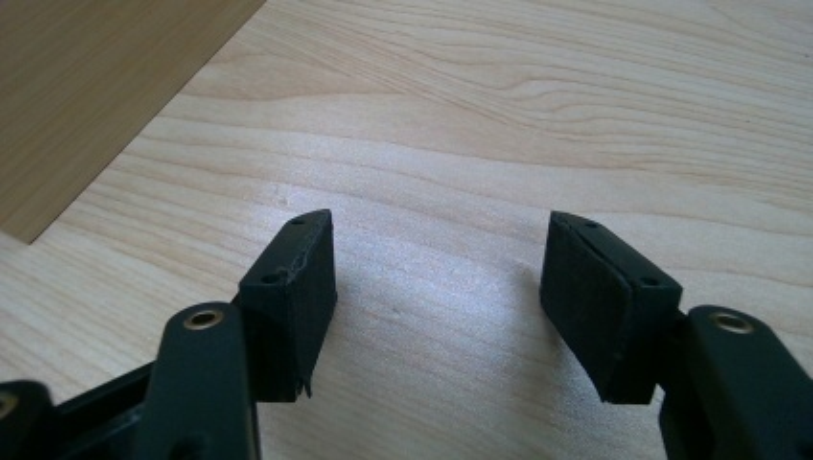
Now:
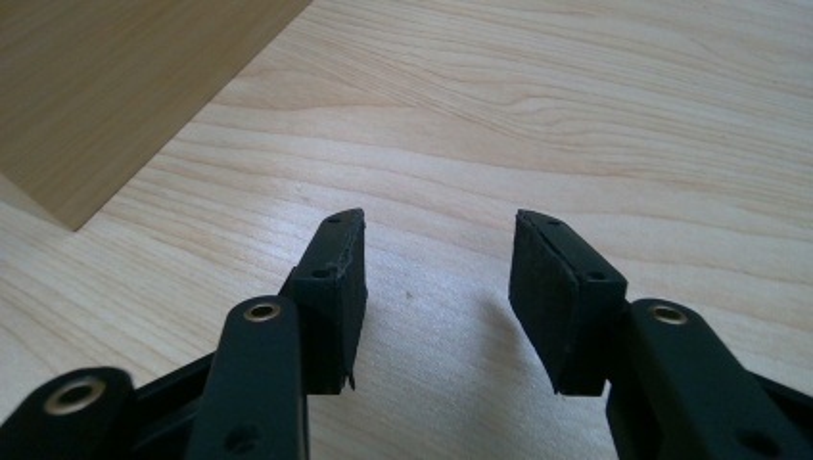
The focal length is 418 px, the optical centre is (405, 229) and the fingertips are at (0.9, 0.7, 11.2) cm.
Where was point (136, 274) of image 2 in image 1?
[96, 292]
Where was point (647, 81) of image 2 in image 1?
[662, 58]
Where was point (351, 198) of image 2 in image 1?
[333, 200]
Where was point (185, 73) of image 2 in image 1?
[146, 63]
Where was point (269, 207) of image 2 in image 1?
[242, 213]
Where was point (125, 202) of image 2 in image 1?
[85, 209]
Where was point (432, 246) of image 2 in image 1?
[422, 251]
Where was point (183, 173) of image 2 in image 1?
[148, 175]
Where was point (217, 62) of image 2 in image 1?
[184, 48]
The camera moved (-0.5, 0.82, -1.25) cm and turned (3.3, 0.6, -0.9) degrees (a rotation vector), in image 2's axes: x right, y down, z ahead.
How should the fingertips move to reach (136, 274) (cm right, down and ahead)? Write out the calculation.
In image 1: (96, 292)
Lens distortion: small
Corrected for the turn = (96, 292) rotated by (-3.3, -0.6, 0.9) degrees = (85, 312)
Parallax in x = 85 - 136 = -51 px
Pixels from centre = 85 - 405 = -320 px
Depth = (focal length × move right - pixels from centre × move ahead) / parallax = (418 × (-0.5) - (-320) × (-1.25)) / (-51) = (-209 - 400) / (-51) = -609 / (-51) = 11.9 cm
Right of the camera = (x - centre x) × depth / focal length = (136 - 405) × 11.9 / 418 = -7.7 cm
Down from the camera = (y - centre y) × depth / focal length = (274 - 229) × 11.9 / 418 = 1.3 cm
From the fingertips = (right, down, depth) - fingertips = (-7.7, 1.3, 11.9) - (0.9, 0.7, 11.2) = (-8.6, 0.6, 0.7) cm
Would the fingertips close on that exact spot? no
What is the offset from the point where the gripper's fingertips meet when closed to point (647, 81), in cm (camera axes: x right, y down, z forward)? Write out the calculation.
In image 1: (662, 58)
Lens distortion: small
Corrected for the turn = (662, 58) rotated by (-3.3, -0.6, 0.9) degrees = (653, 90)
Parallax in y = 90 - 81 = 9 px, too small to triangulate
Estimated depth ≈ 17.0 cm
Right of the camera = (x - centre x) × depth / focal length = (647 - 405) × 17.0 / 418 = 9.8 cm
Down from the camera = (y - centre y) × depth / focal length = (81 - 229) × 17.0 / 418 = -6.0 cm
From the fingertips = (right, down, depth) - fingertips = (9.8, -6.0, 17.0) - (0.9, 0.7, 11.2) = (8.9, -6.7, 5.8) cm
Would the fingertips close on that exact spot? no
